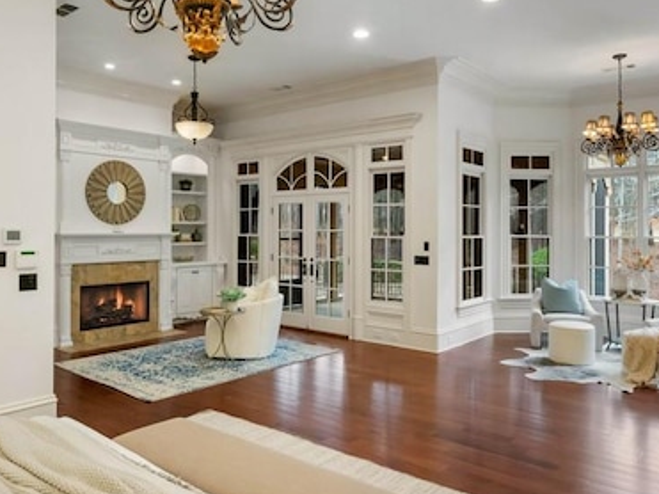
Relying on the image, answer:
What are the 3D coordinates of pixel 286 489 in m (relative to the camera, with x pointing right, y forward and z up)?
(-0.15, 1.97, -0.86)

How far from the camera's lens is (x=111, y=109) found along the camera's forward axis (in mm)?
7172

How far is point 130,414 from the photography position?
4.21 meters

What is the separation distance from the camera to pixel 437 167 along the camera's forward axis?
635 cm

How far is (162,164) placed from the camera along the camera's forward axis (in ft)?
24.8

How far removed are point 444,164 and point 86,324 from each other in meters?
4.78

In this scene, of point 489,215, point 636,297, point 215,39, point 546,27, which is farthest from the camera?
point 489,215

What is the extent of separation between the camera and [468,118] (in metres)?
6.91

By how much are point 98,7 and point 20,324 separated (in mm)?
2829

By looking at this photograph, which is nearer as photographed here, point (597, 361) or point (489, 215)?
point (597, 361)

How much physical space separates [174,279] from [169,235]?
77 centimetres

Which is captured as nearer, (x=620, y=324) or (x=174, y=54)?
(x=174, y=54)

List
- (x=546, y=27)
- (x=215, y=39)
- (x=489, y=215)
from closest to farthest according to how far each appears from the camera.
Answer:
1. (x=215, y=39)
2. (x=546, y=27)
3. (x=489, y=215)

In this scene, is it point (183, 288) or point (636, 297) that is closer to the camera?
point (636, 297)

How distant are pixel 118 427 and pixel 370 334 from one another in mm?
3690

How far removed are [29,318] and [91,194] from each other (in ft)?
11.3

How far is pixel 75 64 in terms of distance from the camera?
641cm

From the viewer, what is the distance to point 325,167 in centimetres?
746

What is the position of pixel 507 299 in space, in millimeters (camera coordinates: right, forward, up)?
(2402, 7536, -703)

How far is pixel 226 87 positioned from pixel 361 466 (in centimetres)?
563

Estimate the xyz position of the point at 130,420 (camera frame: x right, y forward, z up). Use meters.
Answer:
(-1.49, 4.10, -1.29)

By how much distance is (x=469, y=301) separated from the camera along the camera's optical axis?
7027mm

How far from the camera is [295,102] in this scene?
25.2 feet
